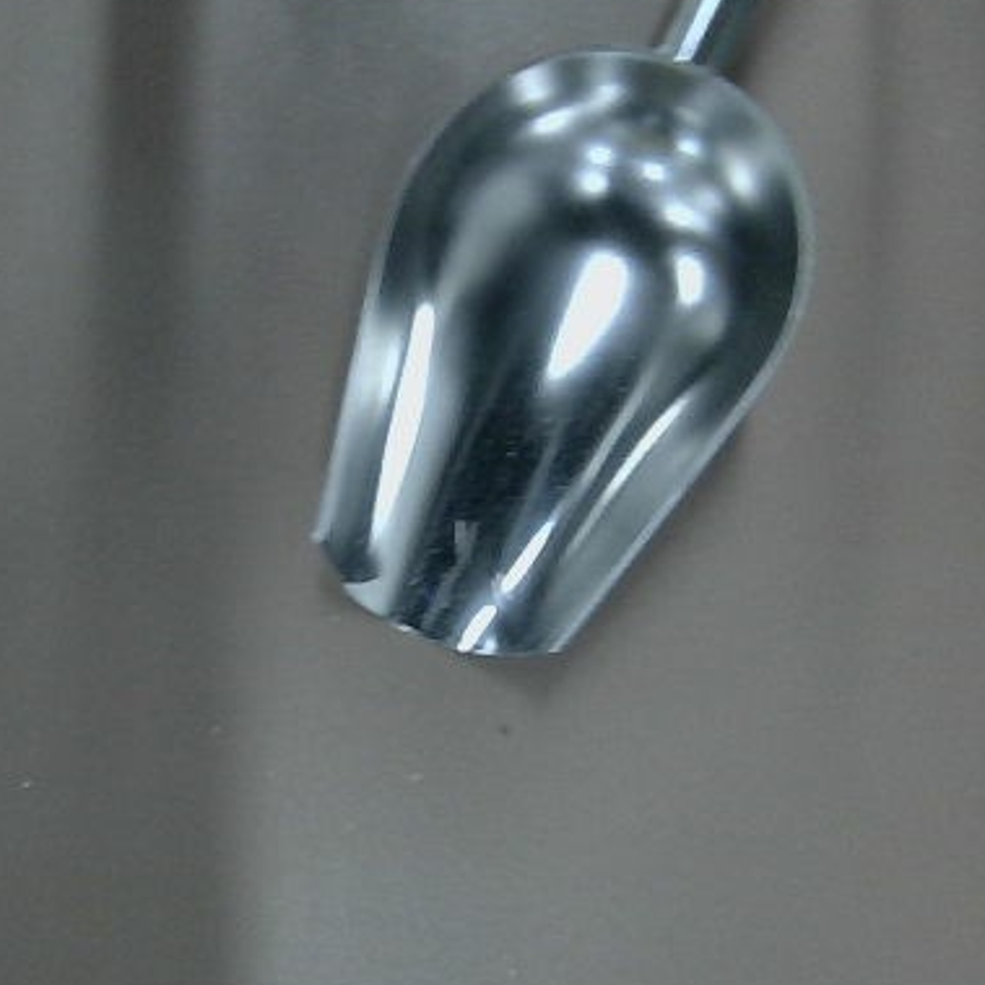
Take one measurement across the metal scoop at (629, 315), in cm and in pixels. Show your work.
True span ≈ 9.6 cm
Edge pixels: (399, 206), (763, 378)
Span in the image = √((763 - 399)² + (378 - 206)²) = 403 px
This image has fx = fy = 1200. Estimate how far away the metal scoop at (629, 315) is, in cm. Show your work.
Depth = focal length × true span / span in the image = 1200 × 9.6 / 403 = 28.6 cm
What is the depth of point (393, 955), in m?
0.324
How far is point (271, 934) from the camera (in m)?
0.325
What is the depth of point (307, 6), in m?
0.319
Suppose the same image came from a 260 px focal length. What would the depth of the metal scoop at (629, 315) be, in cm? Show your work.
Depth = focal length × true span / span in the image = 260 × 9.6 / 403 = 6.2 cm
